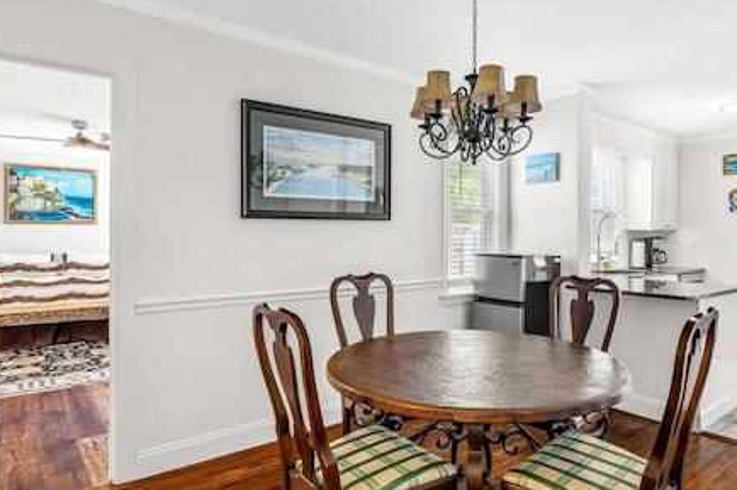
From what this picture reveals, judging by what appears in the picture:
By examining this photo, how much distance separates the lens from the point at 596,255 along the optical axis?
4.68m

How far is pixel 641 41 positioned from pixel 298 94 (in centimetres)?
212

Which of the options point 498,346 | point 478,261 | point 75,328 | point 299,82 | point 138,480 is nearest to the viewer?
point 498,346

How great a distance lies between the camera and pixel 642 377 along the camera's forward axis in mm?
3297

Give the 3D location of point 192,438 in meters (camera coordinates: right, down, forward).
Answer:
(-0.93, 1.05, 2.91)

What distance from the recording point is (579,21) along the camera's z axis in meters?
2.69

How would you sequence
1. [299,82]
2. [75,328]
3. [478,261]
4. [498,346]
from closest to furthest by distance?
[498,346] → [299,82] → [478,261] → [75,328]

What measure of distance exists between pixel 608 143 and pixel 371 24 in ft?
9.62

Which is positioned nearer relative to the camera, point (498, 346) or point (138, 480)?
point (498, 346)

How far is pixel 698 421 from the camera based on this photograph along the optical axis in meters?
2.96

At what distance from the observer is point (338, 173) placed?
3361mm

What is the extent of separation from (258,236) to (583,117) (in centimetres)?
261

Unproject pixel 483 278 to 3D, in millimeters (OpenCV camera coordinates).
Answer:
(919, 268, 3974)

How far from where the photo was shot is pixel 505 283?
378cm

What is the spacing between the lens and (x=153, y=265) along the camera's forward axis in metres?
2.77

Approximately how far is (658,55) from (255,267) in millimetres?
2865

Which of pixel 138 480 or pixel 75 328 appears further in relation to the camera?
pixel 75 328

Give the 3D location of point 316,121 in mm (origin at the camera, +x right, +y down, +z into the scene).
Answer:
(-309, -780, 3265)

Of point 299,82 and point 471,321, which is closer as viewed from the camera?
point 299,82

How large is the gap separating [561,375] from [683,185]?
16.3ft

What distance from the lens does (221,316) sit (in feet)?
9.80

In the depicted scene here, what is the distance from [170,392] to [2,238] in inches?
230

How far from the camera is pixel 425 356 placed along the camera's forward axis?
2073 millimetres
